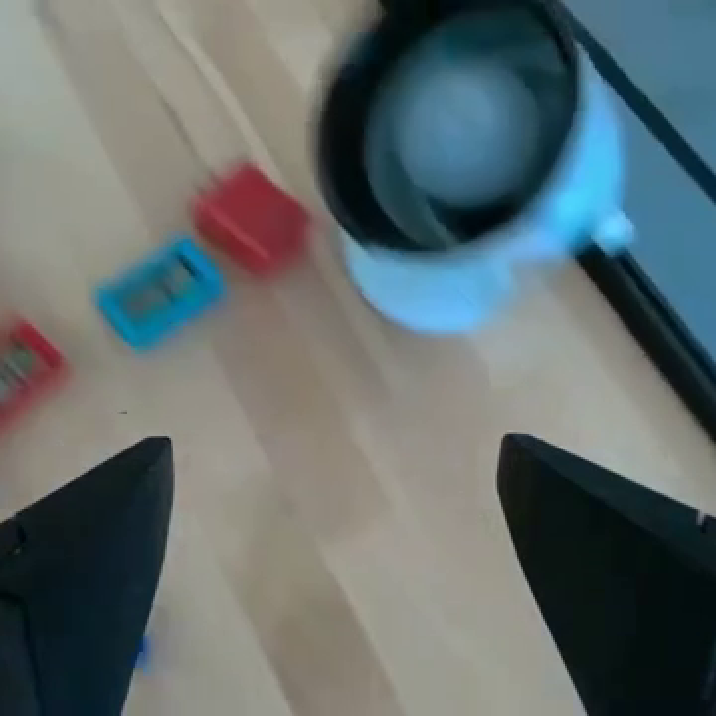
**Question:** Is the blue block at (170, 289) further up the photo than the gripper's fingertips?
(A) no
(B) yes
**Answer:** B

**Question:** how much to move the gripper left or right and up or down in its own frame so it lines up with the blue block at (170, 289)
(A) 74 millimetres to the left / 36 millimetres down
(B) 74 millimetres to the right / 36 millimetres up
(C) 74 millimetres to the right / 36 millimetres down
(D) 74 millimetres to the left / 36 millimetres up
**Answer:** A

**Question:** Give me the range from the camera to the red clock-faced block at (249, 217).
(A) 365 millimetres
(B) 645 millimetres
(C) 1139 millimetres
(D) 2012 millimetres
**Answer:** A

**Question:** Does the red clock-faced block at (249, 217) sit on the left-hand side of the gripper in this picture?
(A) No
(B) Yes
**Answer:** B

